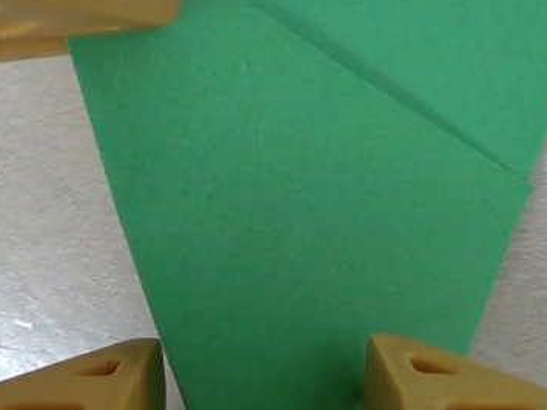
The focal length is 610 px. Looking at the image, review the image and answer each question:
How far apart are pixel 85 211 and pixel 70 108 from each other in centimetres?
2.2

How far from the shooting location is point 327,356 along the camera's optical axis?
0.358 feet

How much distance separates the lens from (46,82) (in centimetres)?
12.5

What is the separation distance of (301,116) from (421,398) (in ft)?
0.167

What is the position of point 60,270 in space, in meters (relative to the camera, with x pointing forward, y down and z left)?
(0.123, 0.013, 0.043)

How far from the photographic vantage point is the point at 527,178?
4.42 inches

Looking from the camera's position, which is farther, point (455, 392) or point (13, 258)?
point (13, 258)

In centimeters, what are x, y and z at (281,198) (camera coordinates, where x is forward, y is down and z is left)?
(10.6, -0.1, -0.1)

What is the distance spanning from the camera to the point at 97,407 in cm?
7.2

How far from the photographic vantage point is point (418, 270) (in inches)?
4.33

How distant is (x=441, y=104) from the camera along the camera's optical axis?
0.111 m

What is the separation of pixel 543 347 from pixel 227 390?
0.057 metres

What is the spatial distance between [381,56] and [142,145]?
0.046m

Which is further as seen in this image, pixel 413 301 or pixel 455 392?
pixel 413 301

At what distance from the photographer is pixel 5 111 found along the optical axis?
12.6 centimetres

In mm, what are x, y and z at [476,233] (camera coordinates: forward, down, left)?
(111, 5, -37)

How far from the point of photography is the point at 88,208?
4.85 inches

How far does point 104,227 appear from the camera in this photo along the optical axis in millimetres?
123

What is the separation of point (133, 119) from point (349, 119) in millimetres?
38

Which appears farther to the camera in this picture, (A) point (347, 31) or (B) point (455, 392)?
(A) point (347, 31)
